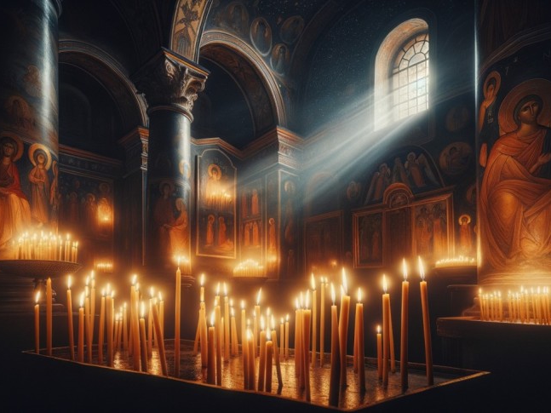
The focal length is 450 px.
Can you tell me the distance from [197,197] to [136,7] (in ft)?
17.5

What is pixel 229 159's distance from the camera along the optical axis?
46.2 feet

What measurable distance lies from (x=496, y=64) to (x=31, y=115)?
533 centimetres

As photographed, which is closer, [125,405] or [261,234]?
[125,405]

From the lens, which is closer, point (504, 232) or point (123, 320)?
point (123, 320)

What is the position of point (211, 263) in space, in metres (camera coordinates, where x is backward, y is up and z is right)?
(-13.08, -1.67, -1.86)

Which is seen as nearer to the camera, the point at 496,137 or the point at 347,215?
the point at 496,137

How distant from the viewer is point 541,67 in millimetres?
4281

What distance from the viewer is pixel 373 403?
4.59 ft

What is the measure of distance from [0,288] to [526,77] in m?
5.91

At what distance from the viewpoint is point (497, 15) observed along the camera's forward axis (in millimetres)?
4738

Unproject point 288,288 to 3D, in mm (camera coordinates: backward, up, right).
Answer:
(-12245, -2247, 355)

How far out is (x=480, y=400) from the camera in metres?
1.80

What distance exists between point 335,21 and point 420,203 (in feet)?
20.3

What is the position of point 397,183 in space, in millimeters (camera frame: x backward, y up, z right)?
(-10270, 532, 2822)

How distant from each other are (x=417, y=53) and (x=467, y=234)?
500cm

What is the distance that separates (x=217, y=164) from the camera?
45.3 ft

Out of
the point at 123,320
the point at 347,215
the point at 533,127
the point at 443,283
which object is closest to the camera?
the point at 123,320

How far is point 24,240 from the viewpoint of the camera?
16.4 feet

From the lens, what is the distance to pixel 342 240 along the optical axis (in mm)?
11470

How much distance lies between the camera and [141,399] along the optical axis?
5.83 feet

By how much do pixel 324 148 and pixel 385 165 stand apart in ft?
7.83

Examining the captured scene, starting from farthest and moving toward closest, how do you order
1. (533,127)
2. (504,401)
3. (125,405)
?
(533,127) > (504,401) > (125,405)
